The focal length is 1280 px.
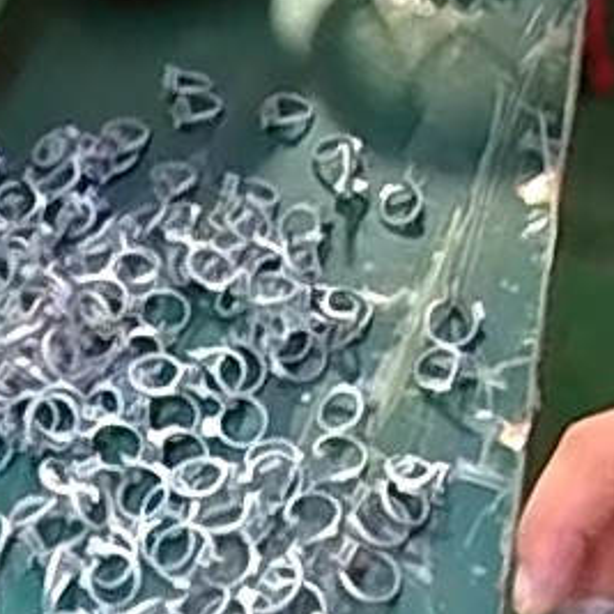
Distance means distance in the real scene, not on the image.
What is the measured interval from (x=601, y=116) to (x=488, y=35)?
3.177 feet

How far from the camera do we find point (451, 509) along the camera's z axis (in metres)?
0.399

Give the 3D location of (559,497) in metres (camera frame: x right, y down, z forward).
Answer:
(0.056, 0.042, 0.284)

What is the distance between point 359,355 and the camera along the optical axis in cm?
43.6

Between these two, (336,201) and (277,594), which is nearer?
(277,594)

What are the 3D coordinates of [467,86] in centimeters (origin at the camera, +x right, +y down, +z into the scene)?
(6.7, -9.1, 52.0)

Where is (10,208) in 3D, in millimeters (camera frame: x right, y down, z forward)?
(-112, -38, 488)

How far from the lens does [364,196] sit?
0.480 m

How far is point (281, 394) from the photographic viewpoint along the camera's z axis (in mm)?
429

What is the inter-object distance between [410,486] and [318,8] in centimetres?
24.4

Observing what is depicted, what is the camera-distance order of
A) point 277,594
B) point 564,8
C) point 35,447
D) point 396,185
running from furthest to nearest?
point 564,8, point 396,185, point 35,447, point 277,594

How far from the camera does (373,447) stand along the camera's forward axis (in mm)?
409

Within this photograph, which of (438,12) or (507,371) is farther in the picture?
(438,12)

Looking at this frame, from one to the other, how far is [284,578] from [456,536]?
0.179 ft

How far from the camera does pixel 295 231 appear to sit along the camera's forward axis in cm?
46.7

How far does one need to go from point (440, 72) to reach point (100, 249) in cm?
16.3

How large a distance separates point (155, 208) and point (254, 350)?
0.082 meters

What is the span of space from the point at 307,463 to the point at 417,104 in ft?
0.573

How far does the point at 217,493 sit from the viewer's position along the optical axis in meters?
0.406

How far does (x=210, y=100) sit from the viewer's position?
52.4 centimetres

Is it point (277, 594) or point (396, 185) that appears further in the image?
point (396, 185)

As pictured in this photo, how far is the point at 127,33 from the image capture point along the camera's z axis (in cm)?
56.4

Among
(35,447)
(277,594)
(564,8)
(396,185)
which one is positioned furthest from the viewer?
(564,8)
